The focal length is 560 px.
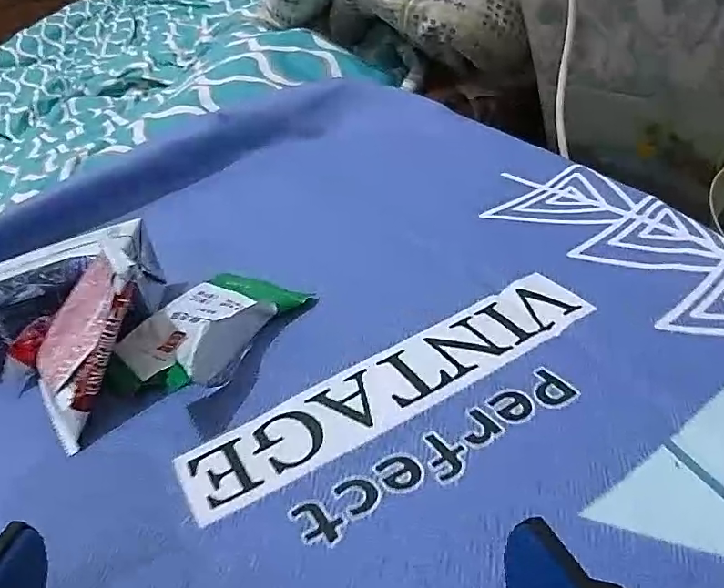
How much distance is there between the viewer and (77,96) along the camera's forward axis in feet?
3.526

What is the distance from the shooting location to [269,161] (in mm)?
443

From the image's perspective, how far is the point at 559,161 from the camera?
0.335 meters

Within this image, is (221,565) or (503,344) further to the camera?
(503,344)

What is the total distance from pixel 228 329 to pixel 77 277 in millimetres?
88

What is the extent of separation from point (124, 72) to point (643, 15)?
38.27 inches

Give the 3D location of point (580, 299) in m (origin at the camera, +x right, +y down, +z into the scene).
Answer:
(0.091, 0.000, 0.222)

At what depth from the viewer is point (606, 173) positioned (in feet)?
1.838

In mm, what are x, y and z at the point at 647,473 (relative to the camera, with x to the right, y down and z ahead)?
(90, 51, 151)

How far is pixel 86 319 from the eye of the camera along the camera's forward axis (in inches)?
8.84

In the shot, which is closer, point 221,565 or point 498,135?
point 221,565

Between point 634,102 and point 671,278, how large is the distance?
0.344 metres

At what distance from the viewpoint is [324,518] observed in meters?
0.160

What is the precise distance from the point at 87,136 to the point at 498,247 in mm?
738

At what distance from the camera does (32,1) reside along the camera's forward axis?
1.736m

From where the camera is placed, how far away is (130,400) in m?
0.223

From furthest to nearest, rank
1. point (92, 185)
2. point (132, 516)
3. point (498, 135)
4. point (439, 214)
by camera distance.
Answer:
point (92, 185) > point (498, 135) > point (439, 214) > point (132, 516)
